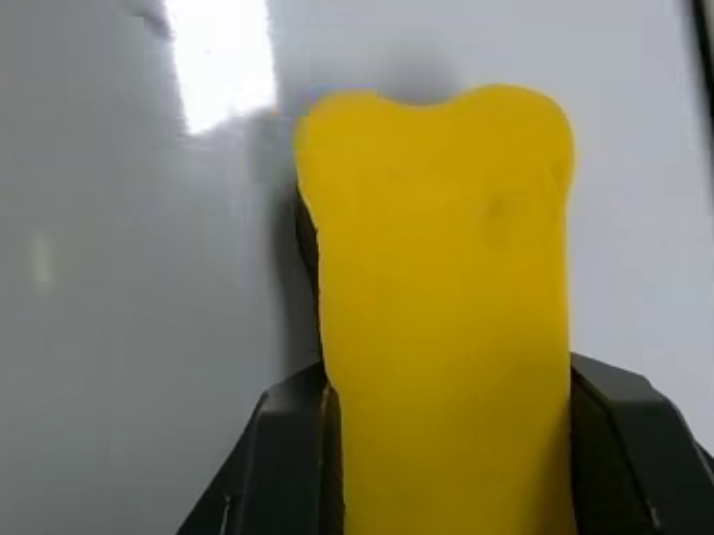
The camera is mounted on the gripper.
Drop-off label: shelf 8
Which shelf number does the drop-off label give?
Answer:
The label gives shelf 8.
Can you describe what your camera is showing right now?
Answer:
A yellow object with a flat face and a wavy top edge sits between two dark gripper fingers, in front of a shiny pale grey surface with a bright reflection on it.
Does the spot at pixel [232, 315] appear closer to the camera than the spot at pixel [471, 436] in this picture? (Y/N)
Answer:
N.
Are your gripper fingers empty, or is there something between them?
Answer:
There is something between them.
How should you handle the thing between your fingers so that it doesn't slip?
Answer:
Keep a firm, even grip on both of its sides and move it smoothly.
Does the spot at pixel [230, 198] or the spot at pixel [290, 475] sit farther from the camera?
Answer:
The spot at pixel [230, 198].
